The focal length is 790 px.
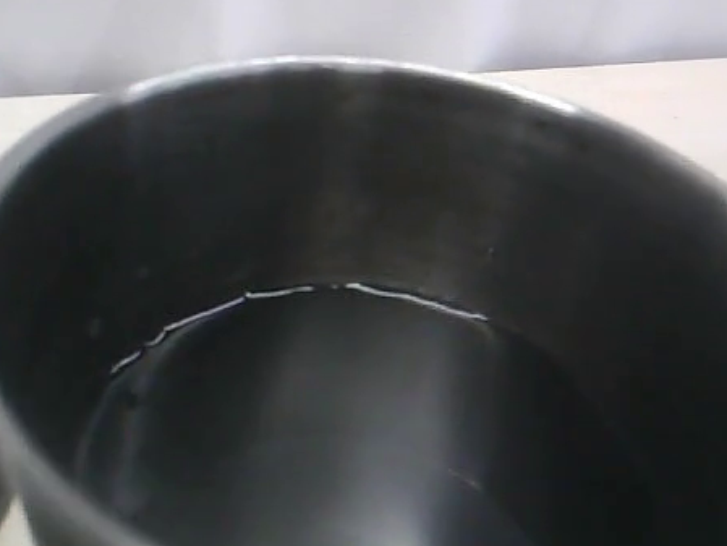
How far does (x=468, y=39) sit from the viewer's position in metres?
0.487

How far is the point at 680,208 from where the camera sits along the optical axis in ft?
0.343

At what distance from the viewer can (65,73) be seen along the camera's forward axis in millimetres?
399

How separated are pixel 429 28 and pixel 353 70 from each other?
378mm

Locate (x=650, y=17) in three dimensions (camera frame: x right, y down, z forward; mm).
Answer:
(196, -175, 534)

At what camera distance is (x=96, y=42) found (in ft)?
1.300

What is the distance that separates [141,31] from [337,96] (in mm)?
321

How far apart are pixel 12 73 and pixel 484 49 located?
0.904 feet

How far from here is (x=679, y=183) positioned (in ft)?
0.341

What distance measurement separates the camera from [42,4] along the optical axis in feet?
1.227

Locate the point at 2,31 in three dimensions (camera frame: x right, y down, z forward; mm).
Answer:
(-171, -114, 373)

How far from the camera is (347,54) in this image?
46.0 centimetres

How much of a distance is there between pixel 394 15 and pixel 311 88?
0.364m

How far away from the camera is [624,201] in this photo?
112 mm

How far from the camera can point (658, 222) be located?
0.108m

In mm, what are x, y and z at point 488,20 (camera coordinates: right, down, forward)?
(77, -157, 484)

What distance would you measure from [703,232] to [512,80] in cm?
41.3
